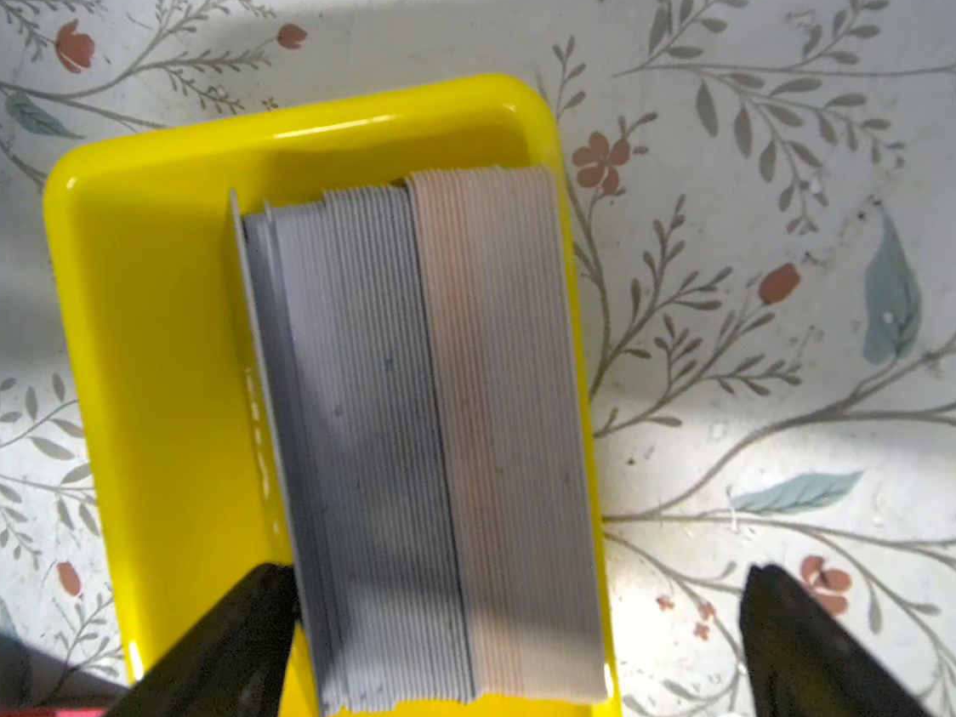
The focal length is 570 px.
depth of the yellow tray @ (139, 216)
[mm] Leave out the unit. 105
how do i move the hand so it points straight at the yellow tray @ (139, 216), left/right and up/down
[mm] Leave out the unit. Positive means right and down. -72, -50
